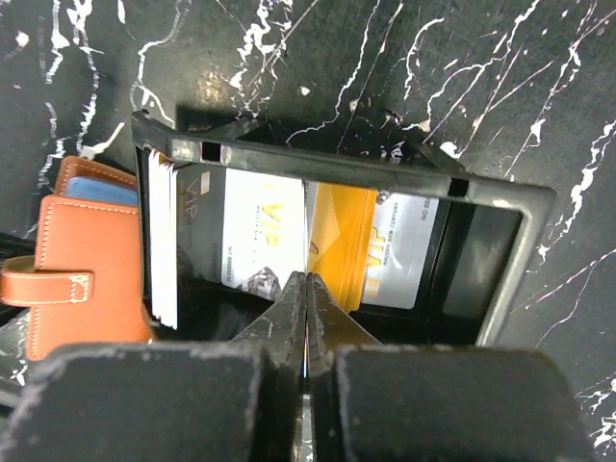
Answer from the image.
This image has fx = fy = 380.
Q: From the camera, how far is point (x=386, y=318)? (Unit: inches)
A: 8.9in
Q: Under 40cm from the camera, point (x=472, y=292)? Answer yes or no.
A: yes
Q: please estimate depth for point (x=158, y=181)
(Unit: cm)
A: 16.4cm
